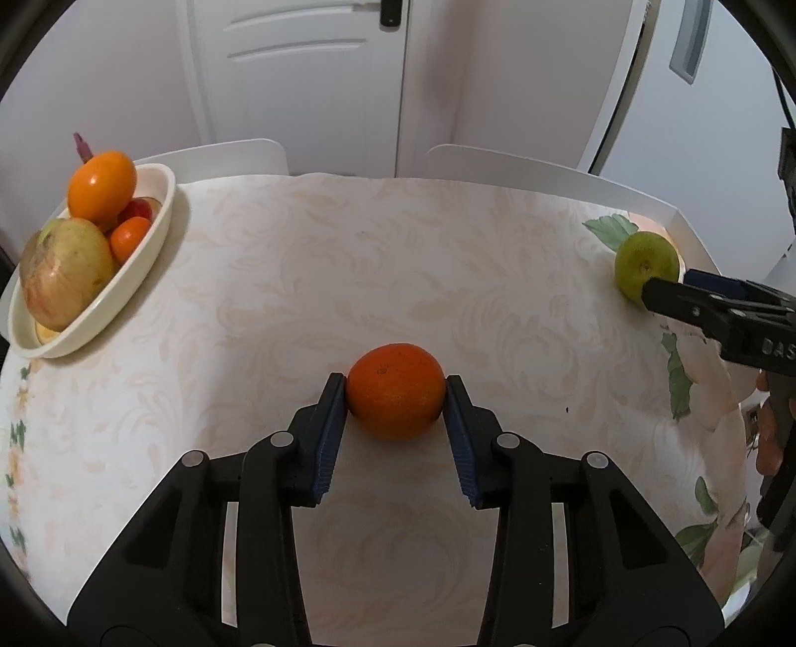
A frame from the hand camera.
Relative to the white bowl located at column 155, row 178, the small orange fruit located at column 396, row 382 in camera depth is closer.
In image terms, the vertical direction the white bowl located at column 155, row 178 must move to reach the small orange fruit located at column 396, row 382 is down.
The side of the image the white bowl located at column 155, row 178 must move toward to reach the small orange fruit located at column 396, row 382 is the right.
